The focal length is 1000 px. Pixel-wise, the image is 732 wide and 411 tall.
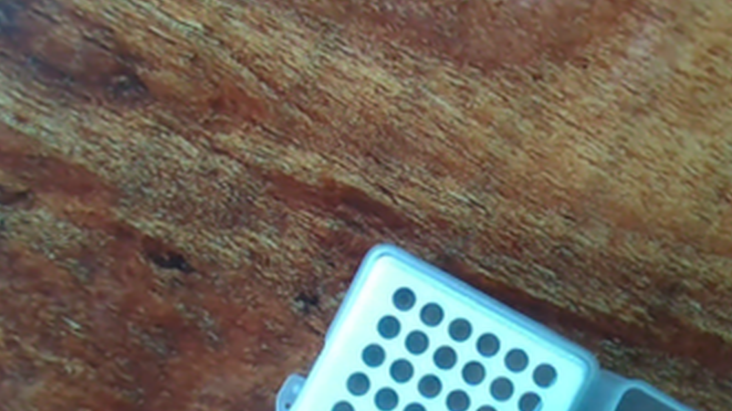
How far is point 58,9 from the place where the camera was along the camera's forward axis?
15.57 inches

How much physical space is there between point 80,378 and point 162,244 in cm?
6.0

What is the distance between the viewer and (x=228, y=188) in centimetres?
38.9

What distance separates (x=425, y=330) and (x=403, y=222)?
0.069m

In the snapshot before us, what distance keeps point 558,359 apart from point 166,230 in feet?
0.522

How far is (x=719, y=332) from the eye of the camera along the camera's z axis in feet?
1.245

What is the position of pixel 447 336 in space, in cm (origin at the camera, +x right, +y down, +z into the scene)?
(2.7, 4.3, 32.7)

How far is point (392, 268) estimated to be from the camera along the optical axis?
33.1 centimetres

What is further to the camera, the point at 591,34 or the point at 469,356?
the point at 591,34

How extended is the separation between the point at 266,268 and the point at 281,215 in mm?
21

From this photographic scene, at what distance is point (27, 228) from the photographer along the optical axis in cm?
39.1

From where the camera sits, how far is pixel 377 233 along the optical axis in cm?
38.6

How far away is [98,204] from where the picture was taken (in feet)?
1.281

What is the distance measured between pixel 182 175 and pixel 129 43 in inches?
2.20

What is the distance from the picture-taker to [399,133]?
1.274ft

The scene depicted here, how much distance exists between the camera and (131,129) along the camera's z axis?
0.392 m

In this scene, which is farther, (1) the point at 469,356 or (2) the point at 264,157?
(2) the point at 264,157

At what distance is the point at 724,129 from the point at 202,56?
0.673 feet

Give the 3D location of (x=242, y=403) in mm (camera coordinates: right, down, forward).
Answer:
(-47, 76, 384)

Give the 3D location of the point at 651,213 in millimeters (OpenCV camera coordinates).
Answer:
(110, 3, 383)
